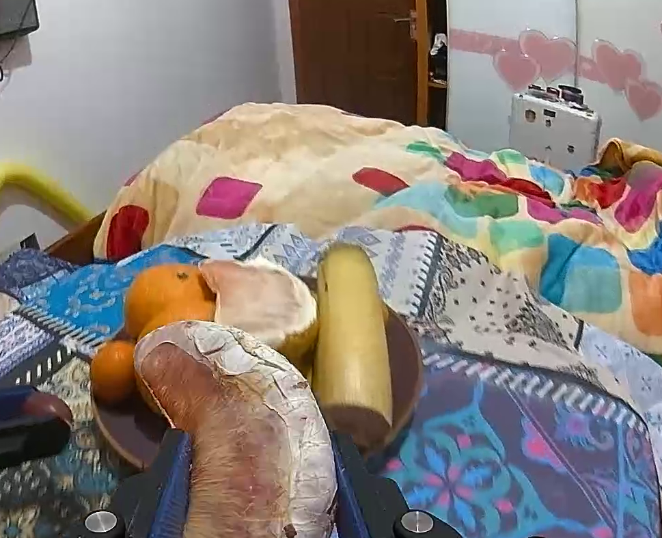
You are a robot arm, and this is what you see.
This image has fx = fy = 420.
Question: what is distance of the pomelo wedge located at 249,462 to the camera
Answer: around 9.5 cm

Question: Could you estimate how far pixel 68,478 is from the camera?
Answer: around 16.9 cm

Question: Pixel 255,345 and pixel 514,52: which is further from the camera?
Answer: pixel 514,52

Question: Say the depth of pixel 440,252.
Answer: around 43.1 cm

